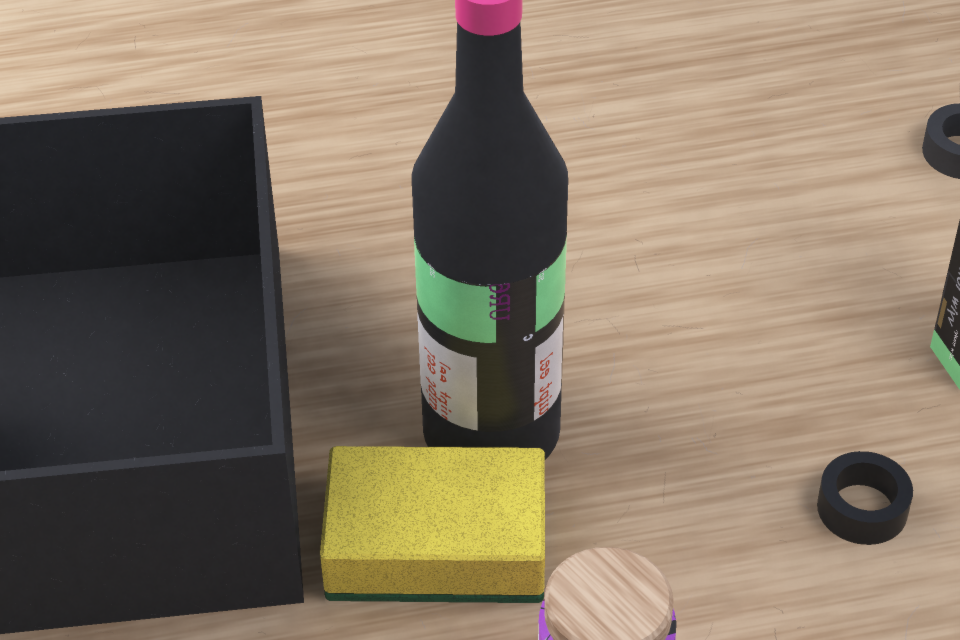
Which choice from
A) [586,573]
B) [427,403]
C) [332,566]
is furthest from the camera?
[427,403]

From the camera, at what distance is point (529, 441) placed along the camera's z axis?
1.049m

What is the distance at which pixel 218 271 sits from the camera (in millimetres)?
1170

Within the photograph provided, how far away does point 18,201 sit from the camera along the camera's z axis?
1.127m

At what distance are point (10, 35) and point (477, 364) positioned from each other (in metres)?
0.507

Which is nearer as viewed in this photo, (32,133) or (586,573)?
(586,573)

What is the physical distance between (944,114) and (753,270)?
176 millimetres

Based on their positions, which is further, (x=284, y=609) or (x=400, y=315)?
(x=400, y=315)

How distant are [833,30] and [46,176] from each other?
539mm

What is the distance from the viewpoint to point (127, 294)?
1157 mm

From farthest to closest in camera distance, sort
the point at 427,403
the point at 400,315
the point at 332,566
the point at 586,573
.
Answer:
1. the point at 400,315
2. the point at 427,403
3. the point at 332,566
4. the point at 586,573

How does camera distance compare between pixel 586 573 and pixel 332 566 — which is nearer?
pixel 586 573

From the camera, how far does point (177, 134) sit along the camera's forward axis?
3.625 ft

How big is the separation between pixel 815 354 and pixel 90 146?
1.398 ft

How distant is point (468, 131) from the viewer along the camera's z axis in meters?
0.911

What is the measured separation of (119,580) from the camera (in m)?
0.977

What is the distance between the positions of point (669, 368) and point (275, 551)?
0.267 m

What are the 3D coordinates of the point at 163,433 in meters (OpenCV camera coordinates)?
(-0.174, 0.062, 1.084)

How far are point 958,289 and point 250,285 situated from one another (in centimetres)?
40.5

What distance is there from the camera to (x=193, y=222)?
3.788ft

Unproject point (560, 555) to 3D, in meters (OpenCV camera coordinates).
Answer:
(0.042, 0.123, 1.028)

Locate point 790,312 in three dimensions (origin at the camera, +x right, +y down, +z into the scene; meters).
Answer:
(0.181, -0.004, 1.147)

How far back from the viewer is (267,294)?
0.993 meters
